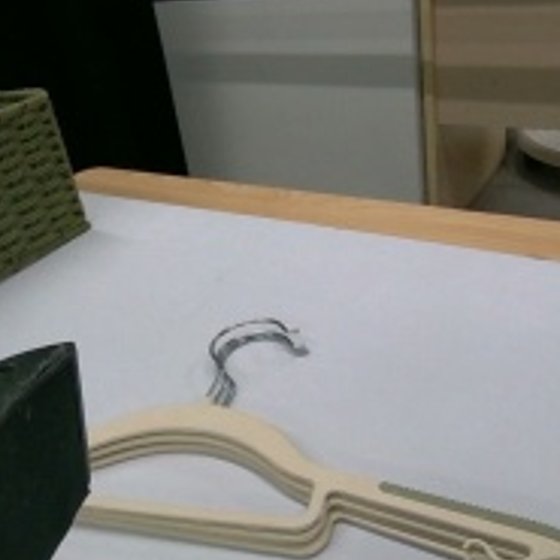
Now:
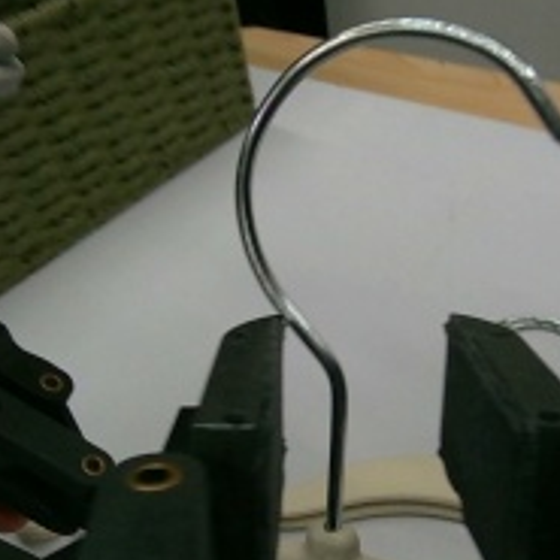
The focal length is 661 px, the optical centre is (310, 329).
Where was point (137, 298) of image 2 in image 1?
out of view
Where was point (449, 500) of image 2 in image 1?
[182, 437]
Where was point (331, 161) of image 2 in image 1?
[140, 252]
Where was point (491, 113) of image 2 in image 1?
[268, 215]
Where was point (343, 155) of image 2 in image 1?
[150, 247]
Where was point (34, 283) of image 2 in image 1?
out of view
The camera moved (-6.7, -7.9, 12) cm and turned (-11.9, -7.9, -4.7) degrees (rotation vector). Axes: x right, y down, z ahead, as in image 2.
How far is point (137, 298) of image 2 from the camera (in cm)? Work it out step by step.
Same point in image 1: out of view, so can't triangulate
Depth ~ 34.1 cm
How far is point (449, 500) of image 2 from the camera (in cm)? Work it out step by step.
Same point in image 1: (182, 437)
Lens distortion: small
Corrected for the turn = (182, 437) rotated by (11.9, 7.9, 4.7) degrees = (273, 291)
Disparity in y = 291 - 500 = -209 px
Pixels from centre = 291 - 329 = -38 px
Depth = (focal length * move down - pixels from centre * move ahead) / disparity = (661 * (-7.9) - (-38) * 12) / (-209) = (-5221.9 - (-456)) / (-209) = -4765.9 / (-209) = 22.8 cm
